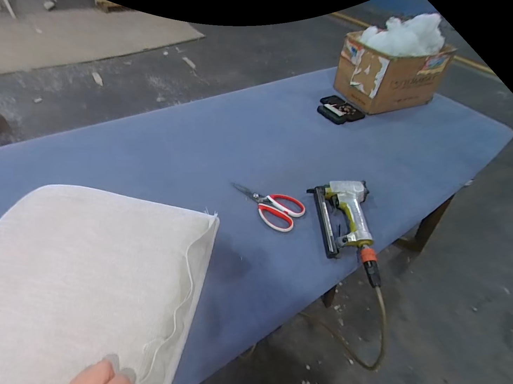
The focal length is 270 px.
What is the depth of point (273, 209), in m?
0.628
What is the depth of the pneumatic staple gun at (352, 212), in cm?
60.9
